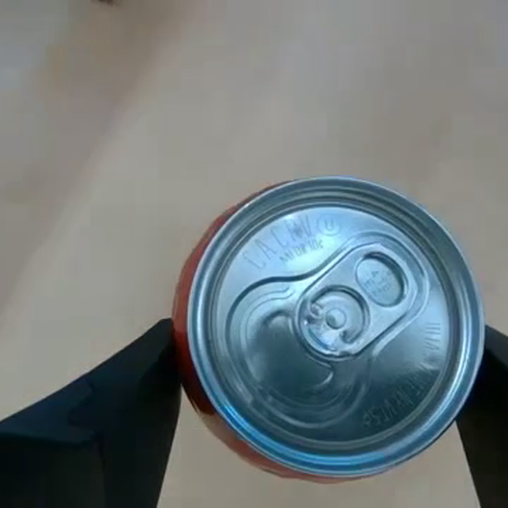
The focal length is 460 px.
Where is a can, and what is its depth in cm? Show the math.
Position in the image: (328, 311)
Edge pixels: (176, 351), (481, 306)
Size in pixels = √((481 - 176)² + (351 - 306)²) = 308 px
Actual size ≈ 5.6 cm
Distance = focal length · actual size / size in pixels = 460 · 5.6 / 308 = 8.4 cm
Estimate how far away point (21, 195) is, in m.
0.20
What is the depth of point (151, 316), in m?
0.20
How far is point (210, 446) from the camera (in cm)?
19.9
